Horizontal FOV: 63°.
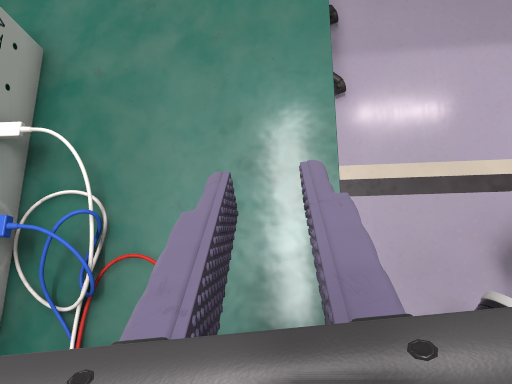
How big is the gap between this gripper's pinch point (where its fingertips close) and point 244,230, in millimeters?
218

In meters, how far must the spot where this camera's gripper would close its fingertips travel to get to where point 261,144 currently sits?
0.24

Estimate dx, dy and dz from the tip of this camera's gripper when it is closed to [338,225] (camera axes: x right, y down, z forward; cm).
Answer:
(2.1, 1.2, -7.4)

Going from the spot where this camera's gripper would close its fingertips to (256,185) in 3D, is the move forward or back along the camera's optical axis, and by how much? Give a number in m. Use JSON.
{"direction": "forward", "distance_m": 0.225}

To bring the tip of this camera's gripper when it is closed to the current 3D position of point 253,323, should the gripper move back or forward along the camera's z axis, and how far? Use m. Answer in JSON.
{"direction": "forward", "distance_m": 0.188}

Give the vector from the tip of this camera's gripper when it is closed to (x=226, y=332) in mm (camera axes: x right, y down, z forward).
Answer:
(-34, 135, 188)

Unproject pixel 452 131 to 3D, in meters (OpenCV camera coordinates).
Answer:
(0.591, -0.182, 1.252)

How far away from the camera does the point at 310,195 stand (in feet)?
0.53

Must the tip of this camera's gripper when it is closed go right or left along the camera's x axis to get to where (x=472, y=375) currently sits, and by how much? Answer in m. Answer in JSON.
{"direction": "right", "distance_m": 0.026}

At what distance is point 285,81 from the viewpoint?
46.3 centimetres

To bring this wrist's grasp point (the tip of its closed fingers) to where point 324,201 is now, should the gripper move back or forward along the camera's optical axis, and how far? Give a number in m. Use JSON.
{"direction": "back", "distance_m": 0.055}

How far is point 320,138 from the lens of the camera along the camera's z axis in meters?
0.44

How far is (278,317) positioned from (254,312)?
0.077 ft

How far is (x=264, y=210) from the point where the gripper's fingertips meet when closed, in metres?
0.22

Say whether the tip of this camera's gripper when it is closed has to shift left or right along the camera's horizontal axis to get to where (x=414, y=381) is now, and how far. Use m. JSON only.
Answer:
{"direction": "right", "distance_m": 0.018}

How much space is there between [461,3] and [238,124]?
1.27m

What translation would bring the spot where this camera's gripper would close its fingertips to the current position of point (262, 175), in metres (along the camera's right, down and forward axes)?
(0.001, -0.016, 0.227)

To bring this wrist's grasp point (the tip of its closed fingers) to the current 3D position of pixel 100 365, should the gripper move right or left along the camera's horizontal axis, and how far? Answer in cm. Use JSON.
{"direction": "left", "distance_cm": 3.4}

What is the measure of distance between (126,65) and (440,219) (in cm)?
99.7

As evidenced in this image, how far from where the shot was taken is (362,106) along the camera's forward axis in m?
1.31
